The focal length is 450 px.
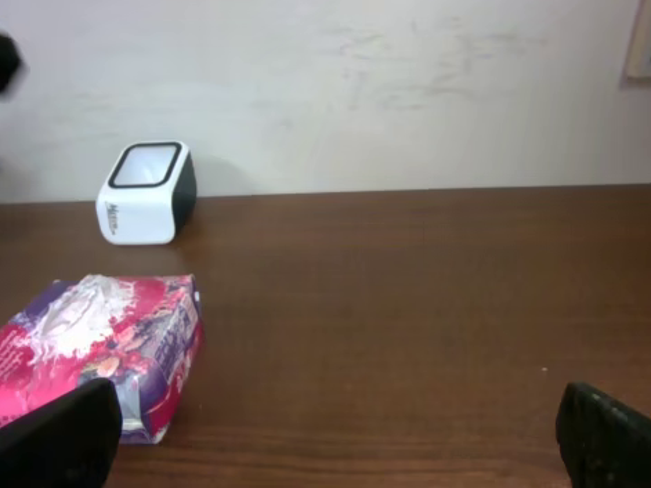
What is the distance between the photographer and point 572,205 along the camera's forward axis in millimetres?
547

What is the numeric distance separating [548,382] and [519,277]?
0.437 ft

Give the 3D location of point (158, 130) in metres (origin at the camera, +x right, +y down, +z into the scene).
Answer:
(-0.225, -0.153, 0.608)

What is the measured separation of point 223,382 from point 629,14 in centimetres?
58.1

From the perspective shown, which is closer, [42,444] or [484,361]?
[42,444]

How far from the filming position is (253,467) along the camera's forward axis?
270 millimetres

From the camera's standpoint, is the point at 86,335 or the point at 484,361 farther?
the point at 484,361

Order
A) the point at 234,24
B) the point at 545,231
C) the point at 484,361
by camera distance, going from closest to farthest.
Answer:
the point at 484,361 → the point at 545,231 → the point at 234,24

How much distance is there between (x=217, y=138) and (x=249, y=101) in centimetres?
6.9

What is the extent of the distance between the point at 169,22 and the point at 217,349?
406 mm

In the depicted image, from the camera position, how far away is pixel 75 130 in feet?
2.024

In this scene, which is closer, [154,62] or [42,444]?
[42,444]

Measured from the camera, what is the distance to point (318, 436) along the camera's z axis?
0.287m

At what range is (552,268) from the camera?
1.421 feet

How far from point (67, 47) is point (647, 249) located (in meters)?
0.712

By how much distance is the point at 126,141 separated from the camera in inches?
24.39

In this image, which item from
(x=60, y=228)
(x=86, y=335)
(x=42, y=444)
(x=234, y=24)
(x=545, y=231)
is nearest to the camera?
(x=42, y=444)

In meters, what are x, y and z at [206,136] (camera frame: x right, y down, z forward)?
(-0.160, -0.146, 0.608)

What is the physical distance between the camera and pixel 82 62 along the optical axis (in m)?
0.571

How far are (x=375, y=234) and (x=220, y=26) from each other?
1.022 ft

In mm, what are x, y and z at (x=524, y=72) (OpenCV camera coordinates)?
(243, -209, 537)

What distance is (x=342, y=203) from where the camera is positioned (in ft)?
1.957

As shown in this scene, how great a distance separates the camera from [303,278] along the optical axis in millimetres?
448
